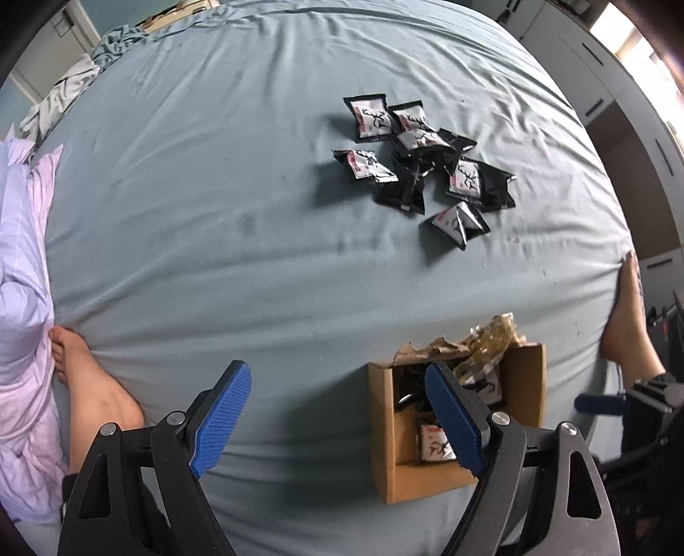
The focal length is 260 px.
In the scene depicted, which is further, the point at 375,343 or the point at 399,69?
the point at 399,69

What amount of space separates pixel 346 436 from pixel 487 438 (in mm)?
220

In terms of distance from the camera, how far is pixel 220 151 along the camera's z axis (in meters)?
0.288

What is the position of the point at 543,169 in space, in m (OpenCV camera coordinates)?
(0.350, -0.209, 0.314)

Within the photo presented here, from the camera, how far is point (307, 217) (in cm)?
28.0

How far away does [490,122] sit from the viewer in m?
0.319

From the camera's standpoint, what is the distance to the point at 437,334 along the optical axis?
272mm

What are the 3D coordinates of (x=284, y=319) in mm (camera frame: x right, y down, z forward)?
(-56, 29, 265)

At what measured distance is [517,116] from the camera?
0.325 meters

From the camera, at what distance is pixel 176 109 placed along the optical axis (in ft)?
0.976

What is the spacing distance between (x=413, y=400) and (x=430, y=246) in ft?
0.551

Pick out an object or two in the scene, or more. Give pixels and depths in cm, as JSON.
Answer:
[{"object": "bed", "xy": [214, 214], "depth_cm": 27.5}]

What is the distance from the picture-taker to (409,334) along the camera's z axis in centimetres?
27.0

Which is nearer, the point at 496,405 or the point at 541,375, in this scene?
the point at 541,375

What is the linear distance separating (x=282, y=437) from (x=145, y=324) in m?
0.208

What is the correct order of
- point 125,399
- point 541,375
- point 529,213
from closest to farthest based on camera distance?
point 541,375
point 125,399
point 529,213

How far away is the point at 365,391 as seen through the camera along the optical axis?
259mm

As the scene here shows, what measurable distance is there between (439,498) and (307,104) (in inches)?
22.22
